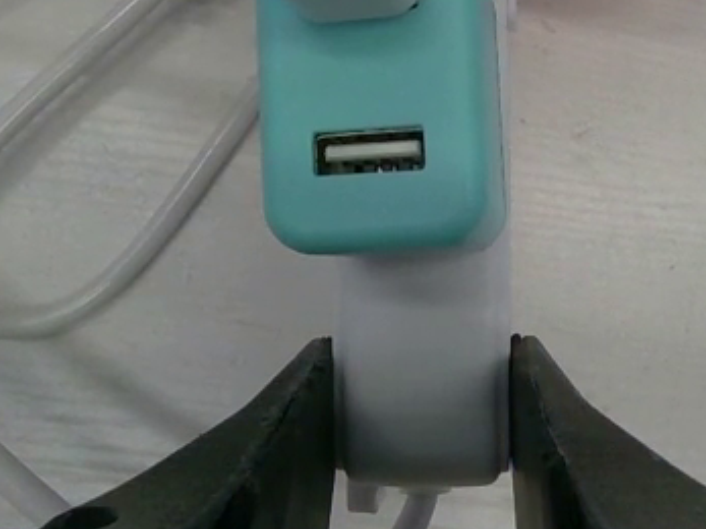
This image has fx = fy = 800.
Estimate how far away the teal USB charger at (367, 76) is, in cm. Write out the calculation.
Actual size ≈ 3.0 cm
Endpoints: (262, 82), (497, 70)
Apparent size = √((497 - 262)² + (82 - 70)²) = 235 px
Depth = focal length · actual size / apparent size = 800 · 3.0 / 235 = 10.2 cm
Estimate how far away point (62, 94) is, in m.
0.199
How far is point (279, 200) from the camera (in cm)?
10.1
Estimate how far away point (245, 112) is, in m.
0.204
